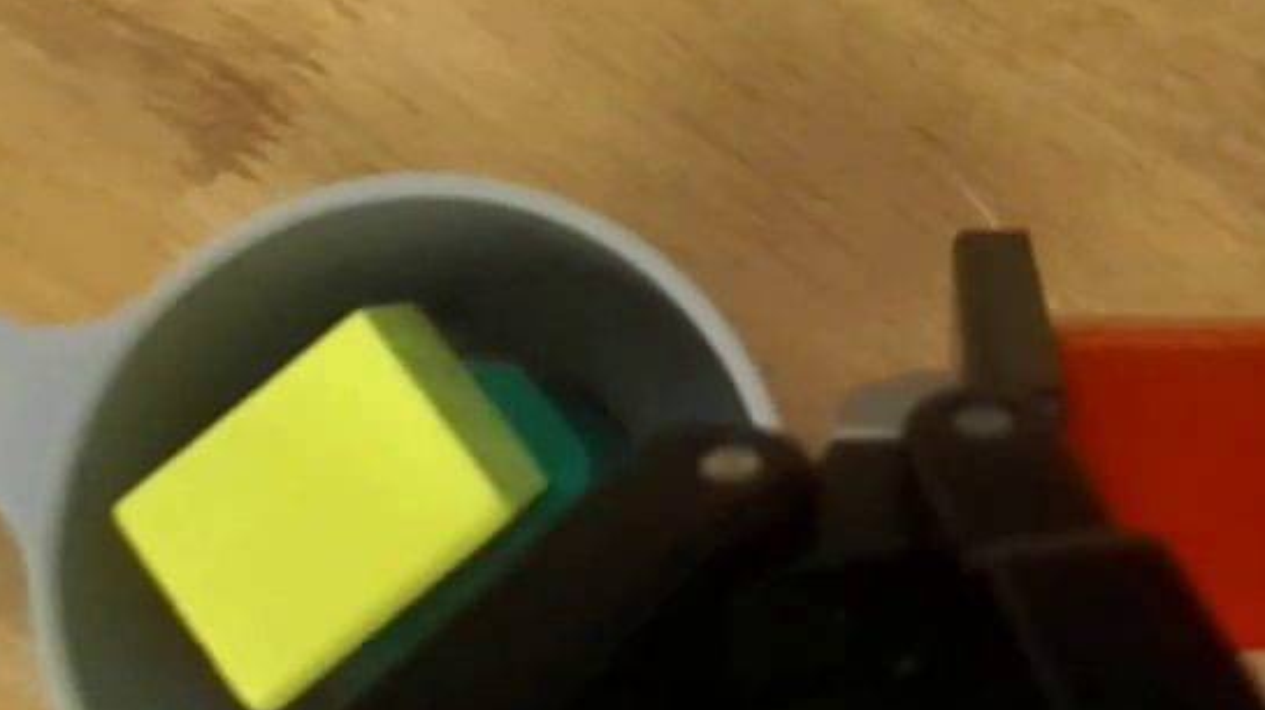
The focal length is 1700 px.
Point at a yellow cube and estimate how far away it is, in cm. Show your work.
Position in the image: (326, 516)
Endpoints: (180, 621), (475, 383)
Size in pixels = sqrt((475 - 180)**2 + (621 - 383)**2) = 379 px
Real size ~ 4.1 cm
Depth = focal length * real size / size in pixels = 1700 * 4.1 / 379 = 18.4 cm
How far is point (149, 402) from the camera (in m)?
0.202
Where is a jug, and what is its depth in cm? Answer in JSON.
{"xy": [400, 198], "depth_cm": 19.7}
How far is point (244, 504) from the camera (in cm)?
18.8
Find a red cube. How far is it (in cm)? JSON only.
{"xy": [1254, 490], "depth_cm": 15.1}
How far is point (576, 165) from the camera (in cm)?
25.7
